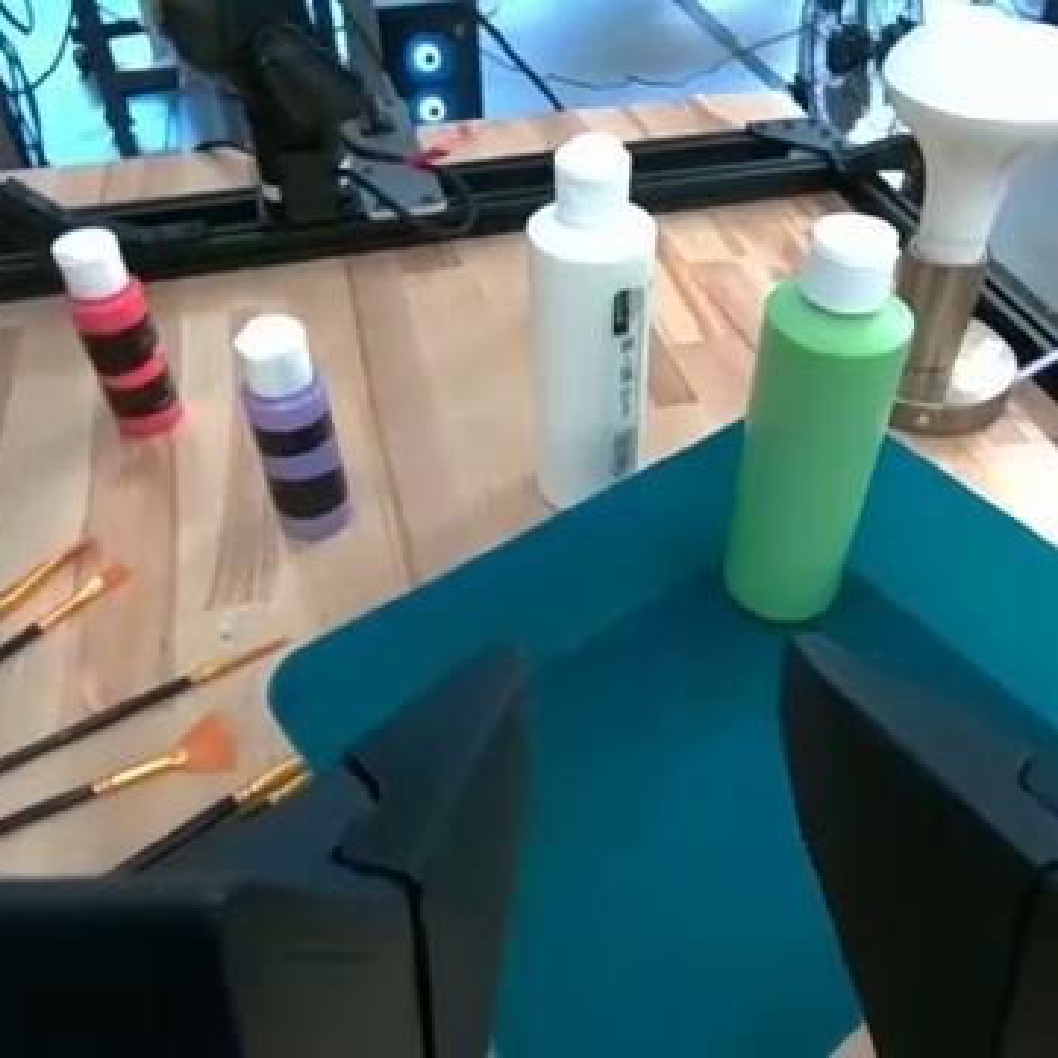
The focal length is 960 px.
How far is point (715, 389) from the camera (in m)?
0.515
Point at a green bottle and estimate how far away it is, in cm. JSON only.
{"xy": [836, 327], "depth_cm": 30.8}
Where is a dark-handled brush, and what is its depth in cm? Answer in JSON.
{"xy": [216, 671], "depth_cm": 37.8}
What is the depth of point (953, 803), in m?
0.068
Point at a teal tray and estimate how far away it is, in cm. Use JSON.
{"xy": [671, 959], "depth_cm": 30.3}
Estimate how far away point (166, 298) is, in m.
0.573
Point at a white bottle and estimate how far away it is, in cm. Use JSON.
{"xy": [586, 233], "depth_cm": 35.2}
